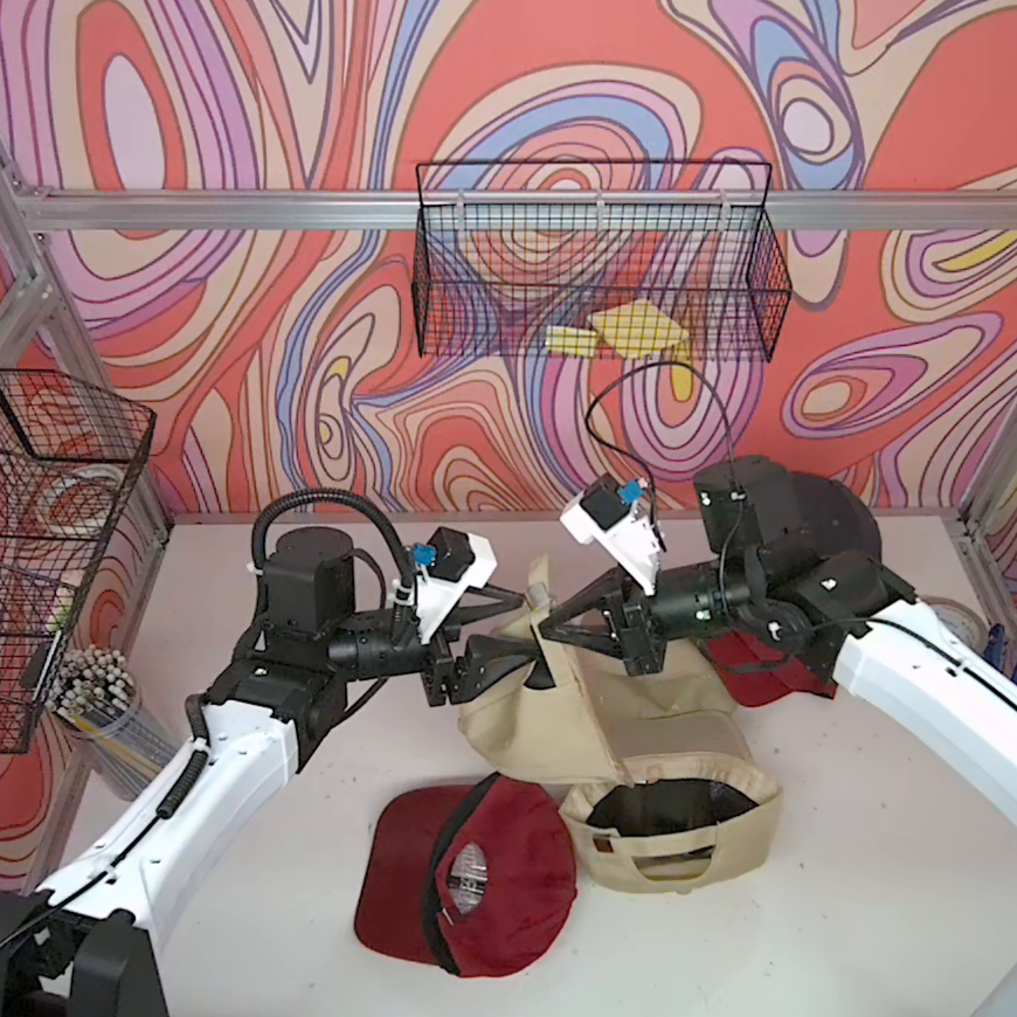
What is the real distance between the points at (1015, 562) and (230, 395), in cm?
109.3
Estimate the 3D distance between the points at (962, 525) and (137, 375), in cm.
115.4
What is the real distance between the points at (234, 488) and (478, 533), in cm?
69.4
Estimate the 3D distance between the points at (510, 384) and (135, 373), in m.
0.47
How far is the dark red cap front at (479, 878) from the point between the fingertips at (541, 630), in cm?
32.1
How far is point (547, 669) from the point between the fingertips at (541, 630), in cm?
3.4
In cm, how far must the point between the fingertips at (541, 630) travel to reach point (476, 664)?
7.3
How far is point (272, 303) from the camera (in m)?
1.02
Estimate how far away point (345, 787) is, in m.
0.97
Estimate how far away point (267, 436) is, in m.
1.16
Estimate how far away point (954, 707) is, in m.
0.51
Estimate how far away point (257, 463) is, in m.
1.20
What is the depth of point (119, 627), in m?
1.16
